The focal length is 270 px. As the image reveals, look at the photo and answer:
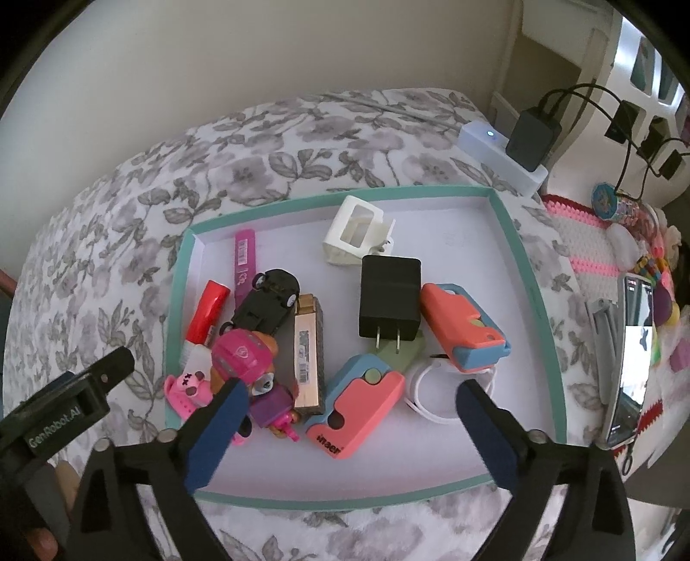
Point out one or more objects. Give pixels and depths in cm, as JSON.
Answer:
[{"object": "coral-and-blue case", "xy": [360, 406], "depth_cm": 15.7}]

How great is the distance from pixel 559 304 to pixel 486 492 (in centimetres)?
17.8

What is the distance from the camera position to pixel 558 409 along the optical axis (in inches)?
5.65

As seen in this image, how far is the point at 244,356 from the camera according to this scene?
128mm

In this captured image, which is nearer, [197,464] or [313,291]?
[197,464]

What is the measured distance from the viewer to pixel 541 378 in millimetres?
166

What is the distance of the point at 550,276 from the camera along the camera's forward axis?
203 mm

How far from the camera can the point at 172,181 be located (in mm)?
264

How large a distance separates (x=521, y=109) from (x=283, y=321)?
19.71 inches

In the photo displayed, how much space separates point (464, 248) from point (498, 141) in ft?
0.541

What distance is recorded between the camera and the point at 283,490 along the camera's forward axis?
0.511ft

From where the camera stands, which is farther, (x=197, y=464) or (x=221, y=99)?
(x=221, y=99)

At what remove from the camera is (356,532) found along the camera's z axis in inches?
5.59

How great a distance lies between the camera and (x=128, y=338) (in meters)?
0.208

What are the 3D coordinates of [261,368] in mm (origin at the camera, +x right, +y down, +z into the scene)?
(-46, 33, 131)

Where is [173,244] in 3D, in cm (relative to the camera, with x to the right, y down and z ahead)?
(-19.6, -6.6, 24.2)

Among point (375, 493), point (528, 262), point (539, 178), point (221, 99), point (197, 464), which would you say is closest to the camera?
point (197, 464)

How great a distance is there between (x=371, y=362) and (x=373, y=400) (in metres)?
0.025
